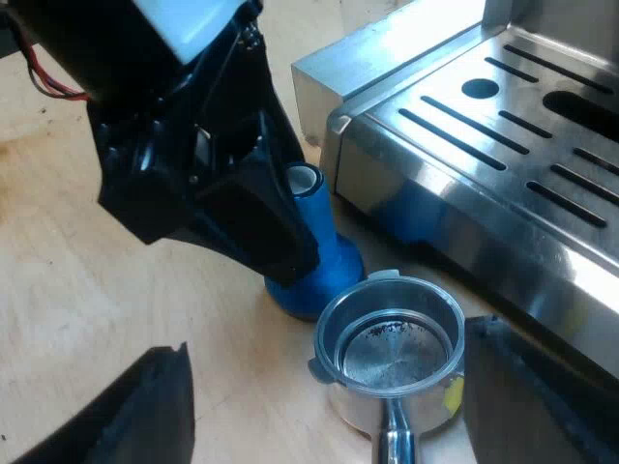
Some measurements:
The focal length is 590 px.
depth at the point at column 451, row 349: 9.4 inches.
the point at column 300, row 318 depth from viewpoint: 11.4 inches.
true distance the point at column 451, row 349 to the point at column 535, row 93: 5.6 inches.
